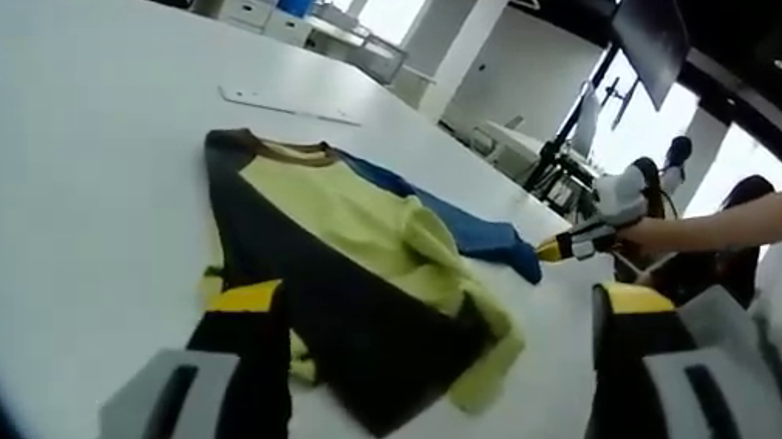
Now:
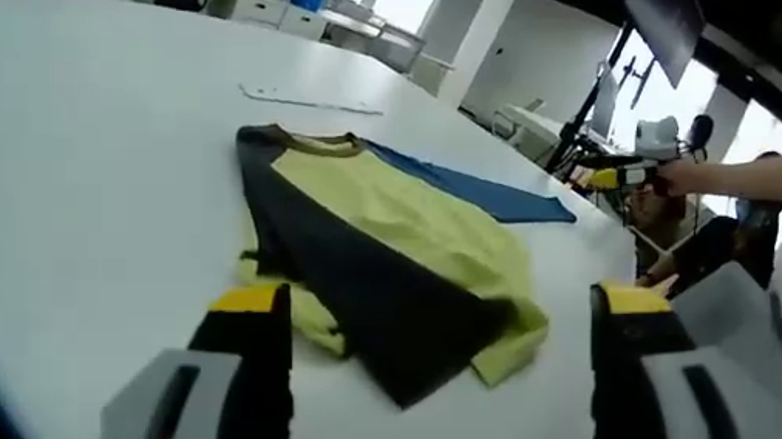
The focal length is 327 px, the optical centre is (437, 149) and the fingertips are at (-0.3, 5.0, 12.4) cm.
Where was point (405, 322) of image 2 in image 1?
[378, 347]
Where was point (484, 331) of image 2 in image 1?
[461, 356]
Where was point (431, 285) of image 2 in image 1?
[404, 306]
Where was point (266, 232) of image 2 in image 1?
[232, 247]
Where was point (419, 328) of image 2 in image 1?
[393, 354]
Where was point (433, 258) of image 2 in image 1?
[404, 278]
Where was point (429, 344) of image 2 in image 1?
[403, 371]
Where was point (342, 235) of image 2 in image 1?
[310, 251]
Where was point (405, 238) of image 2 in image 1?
[375, 256]
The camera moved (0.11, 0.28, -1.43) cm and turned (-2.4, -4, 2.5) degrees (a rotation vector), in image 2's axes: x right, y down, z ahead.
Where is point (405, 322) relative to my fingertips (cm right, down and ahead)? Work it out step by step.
Match in image 1: (378, 347)
Lens distortion: too large to triangulate
Depth ≈ 20.3 cm
Right of the camera ≈ -2.2 cm
Down from the camera ≈ 12.0 cm
From the fingertips = (right, down, depth) - fingertips = (-2.2, 12.0, 20.3) - (-0.3, 5.0, 12.4) = (-1.9, 7.0, 7.9) cm
Between the fingers? no
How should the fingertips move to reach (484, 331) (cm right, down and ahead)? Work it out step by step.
Match in image 1: (461, 356)
Lens distortion: too large to triangulate
Depth ≈ 22.4 cm
Right of the camera ≈ 3.7 cm
Down from the camera ≈ 14.2 cm
From the fingertips = (right, down, depth) - fingertips = (3.7, 14.2, 22.4) - (-0.3, 5.0, 12.4) = (4.0, 9.2, 10.0) cm
Between the fingers? no
